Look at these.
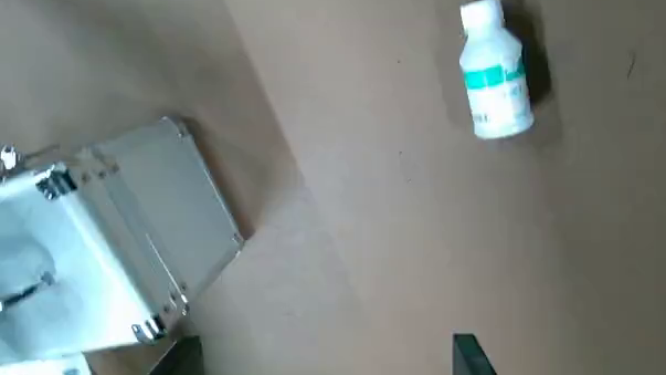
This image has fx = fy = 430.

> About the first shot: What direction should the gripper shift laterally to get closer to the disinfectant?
right
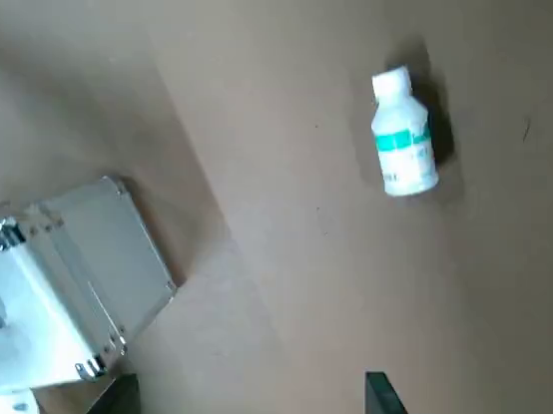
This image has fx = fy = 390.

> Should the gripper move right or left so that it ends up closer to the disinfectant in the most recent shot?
right
